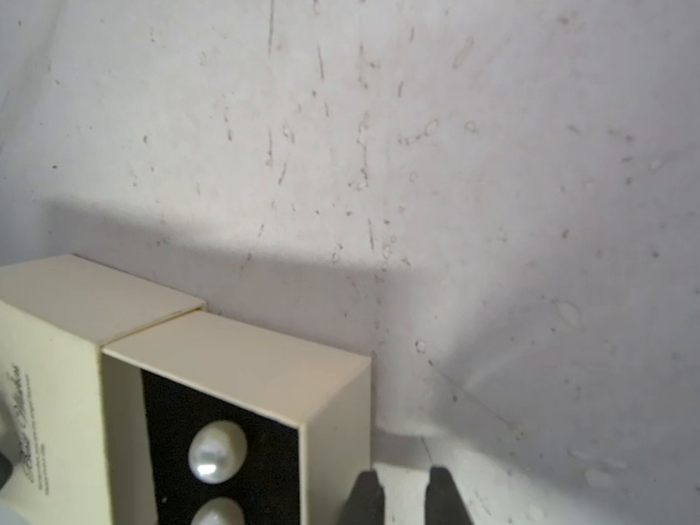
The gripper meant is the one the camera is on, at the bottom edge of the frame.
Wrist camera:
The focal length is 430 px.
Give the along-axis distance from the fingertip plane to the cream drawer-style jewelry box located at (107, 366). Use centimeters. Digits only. 3.0
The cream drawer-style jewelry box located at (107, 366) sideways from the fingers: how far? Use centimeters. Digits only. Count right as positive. -8.3
